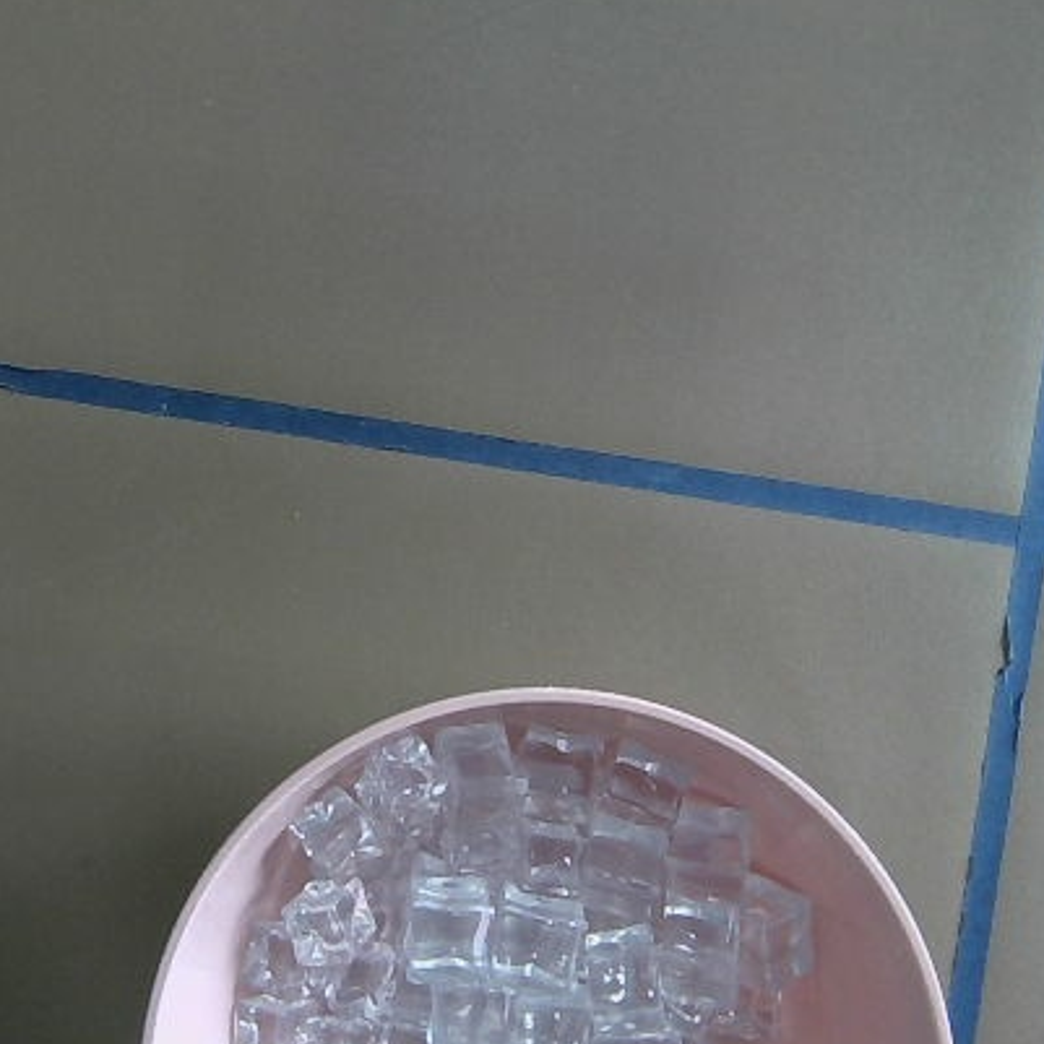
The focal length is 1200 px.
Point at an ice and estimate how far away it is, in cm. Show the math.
Location: (537, 928)
Edges: (528, 985), (545, 895)
Size in pixels = √((545 − 528)² + (985 − 895)²) = 92 px
Physical size ≈ 2.5 cm
Distance = focal length × physical size / size in pixels = 1200 × 2.5 / 92 = 32.6 cm
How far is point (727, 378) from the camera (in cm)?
39.7
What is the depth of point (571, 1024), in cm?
33.9
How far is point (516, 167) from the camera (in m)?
0.401
